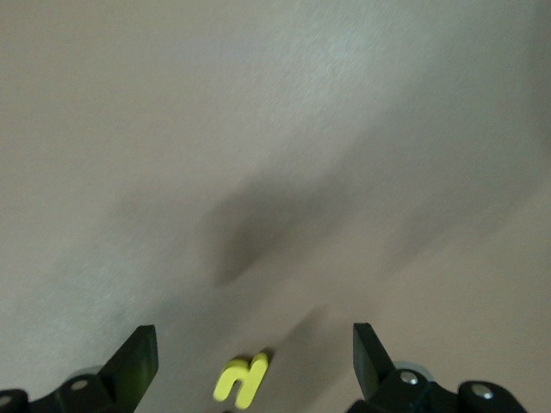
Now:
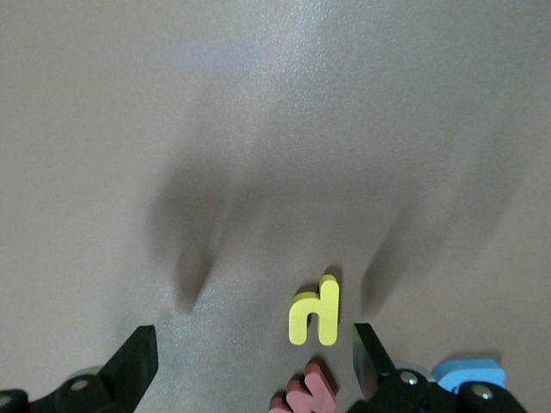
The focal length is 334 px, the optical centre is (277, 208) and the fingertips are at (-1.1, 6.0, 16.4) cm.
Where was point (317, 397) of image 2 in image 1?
out of view
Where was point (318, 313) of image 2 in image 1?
[244, 382]
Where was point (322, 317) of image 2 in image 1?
[245, 386]
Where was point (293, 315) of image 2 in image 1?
[224, 376]
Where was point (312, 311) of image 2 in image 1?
[240, 378]
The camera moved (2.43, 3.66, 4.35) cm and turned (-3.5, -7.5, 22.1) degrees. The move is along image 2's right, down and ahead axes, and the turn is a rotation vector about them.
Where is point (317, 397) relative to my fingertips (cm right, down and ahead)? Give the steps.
Same point in image 1: out of view, so can't triangulate
Estimated depth ≈ 16.6 cm
Right of the camera = (x - centre x) * depth / focal length = (317 - 277) * 16.6 / 334 = 2.0 cm
Down from the camera = (y - centre y) * depth / focal length = (397 - 208) * 16.6 / 334 = 9.4 cm
From the fingertips = (right, down, depth) - fingertips = (2.0, 9.4, 16.6) - (-1.1, 6.0, 16.4) = (3.1, 3.4, 0.2) cm
Between the fingers? no
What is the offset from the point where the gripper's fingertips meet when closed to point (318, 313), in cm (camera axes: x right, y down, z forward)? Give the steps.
Same point in image 1: (244, 382)
Lens distortion: small
Without the rotation = (244, 382) rotated by (3.5, 7.5, -22.1) degrees = (350, 350)
Shift in y = 350 - 313 = 37 px
Pixels from centre = 350 - 208 = 142 px
Depth = (focal length * move down - pixels from centre * move ahead) / shift = (334 * 3.66 - 142 * 4.35) / 37 = (1222.44 - 617.7) / 37 = 604.74 / 37 = 16.3 cm
Right of the camera = (x - centre x) * depth / focal length = (318 - 277) * 16.3 / 334 = 2.0 cm
Down from the camera = (y - centre y) * depth / focal length = (313 - 208) * 16.3 / 334 = 5.1 cm
From the fingertips = (right, down, depth) - fingertips = (2.0, 5.1, 16.3) - (-1.1, 6.0, 16.4) = (3.1, -0.9, -0.1) cm
Between the fingers? maybe
